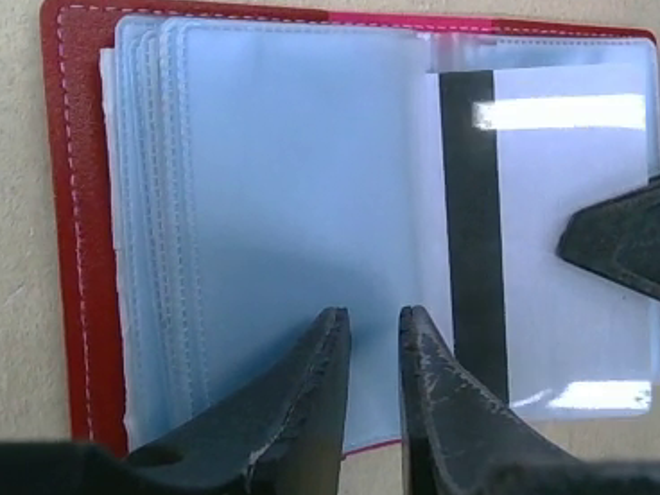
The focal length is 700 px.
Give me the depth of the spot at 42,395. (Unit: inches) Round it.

Approx. 6 in

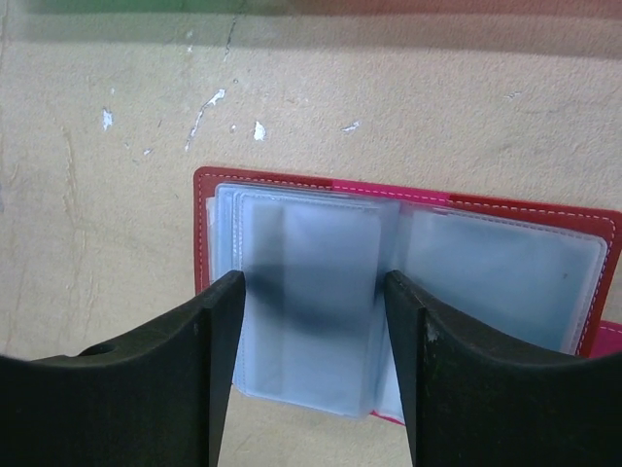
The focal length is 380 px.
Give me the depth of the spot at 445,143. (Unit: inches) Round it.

Approx. 5 in

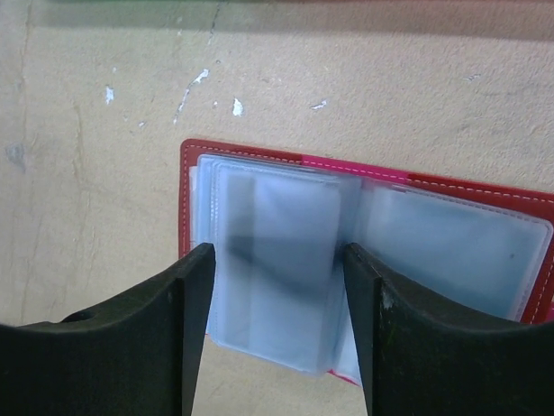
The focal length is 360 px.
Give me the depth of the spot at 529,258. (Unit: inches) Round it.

Approx. 5 in

